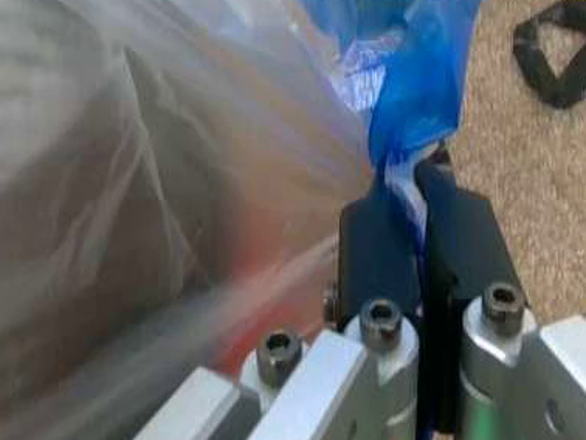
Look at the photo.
Which one is farther, camera-wise: pixel column 571, row 62 or pixel column 430, row 195? Answer: pixel column 571, row 62
Looking at this photo, what's the depth of pixel column 509, row 216? Answer: approximately 28.2 cm
does pixel column 431, row 189 exceed 20 cm in distance from the camera Answer: no
